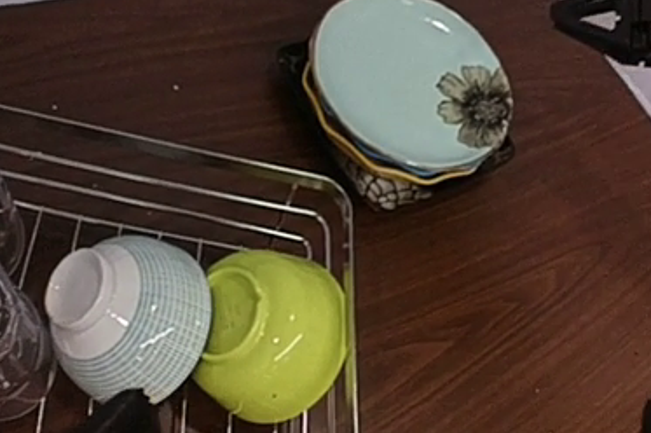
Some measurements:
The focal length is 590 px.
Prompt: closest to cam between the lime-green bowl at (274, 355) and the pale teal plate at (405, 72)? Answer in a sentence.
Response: Between the pale teal plate at (405, 72) and the lime-green bowl at (274, 355), the nearer to the camera turns out to be the lime-green bowl.

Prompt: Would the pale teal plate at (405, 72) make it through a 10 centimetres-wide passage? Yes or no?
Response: no

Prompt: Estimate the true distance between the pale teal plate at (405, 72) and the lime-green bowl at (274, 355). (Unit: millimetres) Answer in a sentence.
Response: A straight line from the pale teal plate at (405, 72) to the lime-green bowl at (274, 355) would be 310 millimetres long.

